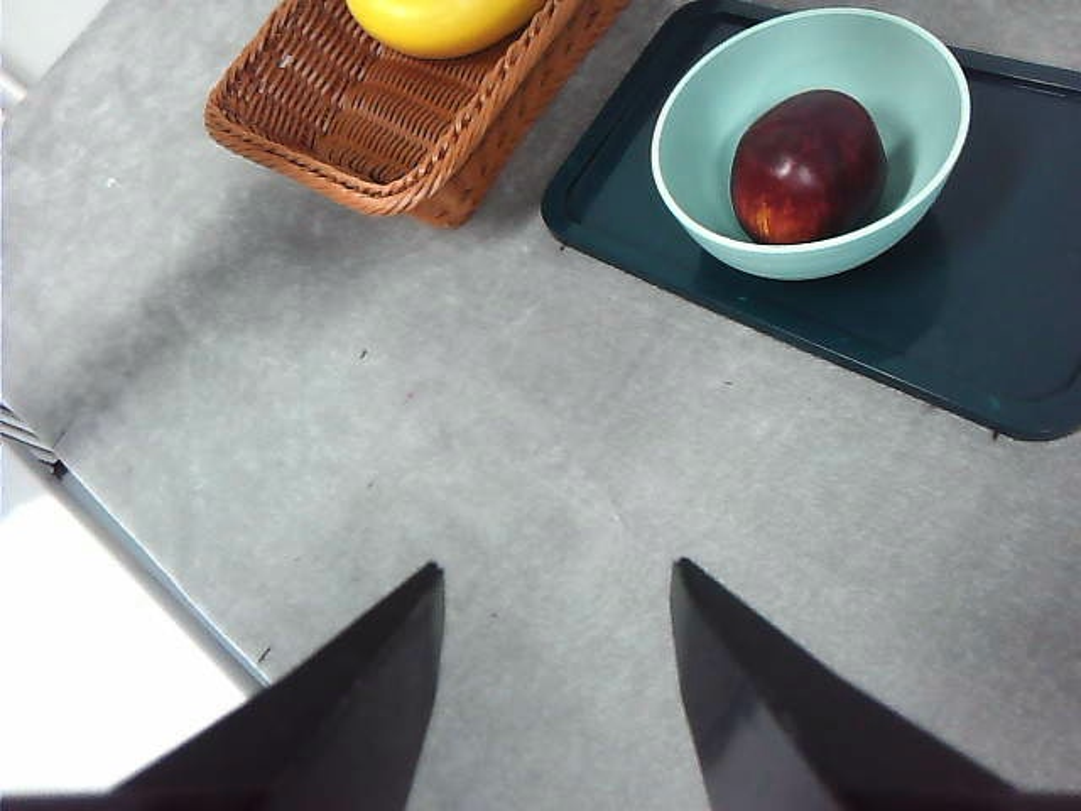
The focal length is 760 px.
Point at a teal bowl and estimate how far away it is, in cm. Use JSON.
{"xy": [875, 58], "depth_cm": 32.4}
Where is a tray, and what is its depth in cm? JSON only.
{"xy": [963, 316], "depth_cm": 30.8}
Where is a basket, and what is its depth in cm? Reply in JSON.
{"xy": [384, 130], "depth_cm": 46.5}
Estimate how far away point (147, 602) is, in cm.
40.1
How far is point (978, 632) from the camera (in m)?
0.27
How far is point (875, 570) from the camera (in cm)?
28.6
